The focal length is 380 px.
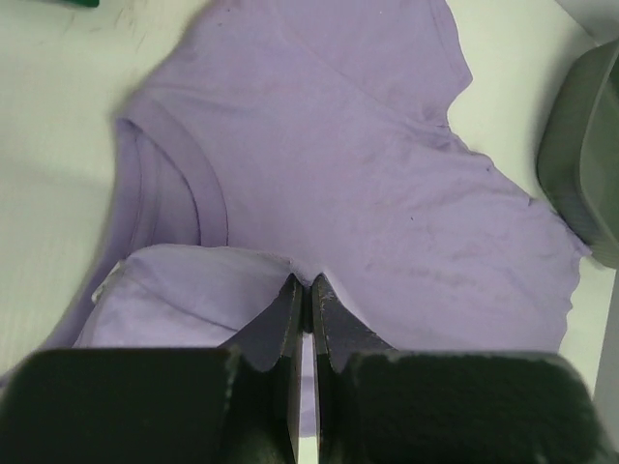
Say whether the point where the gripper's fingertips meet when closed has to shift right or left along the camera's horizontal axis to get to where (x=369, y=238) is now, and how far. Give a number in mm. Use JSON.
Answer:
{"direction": "right", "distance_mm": 62}

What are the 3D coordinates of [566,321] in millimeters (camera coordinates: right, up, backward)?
(407, -123, -585)

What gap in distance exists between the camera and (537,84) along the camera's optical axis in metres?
0.488

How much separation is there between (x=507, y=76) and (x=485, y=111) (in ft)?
0.207

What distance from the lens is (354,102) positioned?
33.5cm

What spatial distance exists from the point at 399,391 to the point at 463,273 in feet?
1.441

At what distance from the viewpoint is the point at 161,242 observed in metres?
0.265

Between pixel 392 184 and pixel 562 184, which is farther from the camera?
pixel 562 184

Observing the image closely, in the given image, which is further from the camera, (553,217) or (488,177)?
(553,217)

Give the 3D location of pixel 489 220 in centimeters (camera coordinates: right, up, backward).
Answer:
(22.1, 2.6, -45.3)

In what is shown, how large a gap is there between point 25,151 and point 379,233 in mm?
277

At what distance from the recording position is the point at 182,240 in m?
0.272

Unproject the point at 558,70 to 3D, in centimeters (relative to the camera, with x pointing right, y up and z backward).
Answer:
(34.9, 23.7, -51.2)

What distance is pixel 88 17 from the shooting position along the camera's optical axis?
0.229m

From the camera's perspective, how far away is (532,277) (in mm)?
517

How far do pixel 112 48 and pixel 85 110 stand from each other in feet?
0.142

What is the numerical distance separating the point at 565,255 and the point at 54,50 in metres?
0.647

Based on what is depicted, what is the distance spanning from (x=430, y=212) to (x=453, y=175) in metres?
0.050

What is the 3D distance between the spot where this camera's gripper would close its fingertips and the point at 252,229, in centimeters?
15.4

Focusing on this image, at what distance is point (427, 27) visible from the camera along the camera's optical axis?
37.1 cm

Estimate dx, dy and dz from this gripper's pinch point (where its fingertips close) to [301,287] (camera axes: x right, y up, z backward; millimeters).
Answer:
(0, 2, 21)

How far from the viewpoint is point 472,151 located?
429 millimetres

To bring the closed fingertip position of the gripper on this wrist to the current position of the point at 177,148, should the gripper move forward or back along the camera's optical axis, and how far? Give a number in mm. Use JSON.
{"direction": "forward", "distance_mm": 111}

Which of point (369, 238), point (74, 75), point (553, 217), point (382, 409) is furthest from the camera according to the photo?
point (553, 217)

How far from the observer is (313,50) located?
0.310m

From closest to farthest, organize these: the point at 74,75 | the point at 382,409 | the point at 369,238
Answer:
1. the point at 382,409
2. the point at 74,75
3. the point at 369,238

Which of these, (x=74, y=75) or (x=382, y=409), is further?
(x=74, y=75)
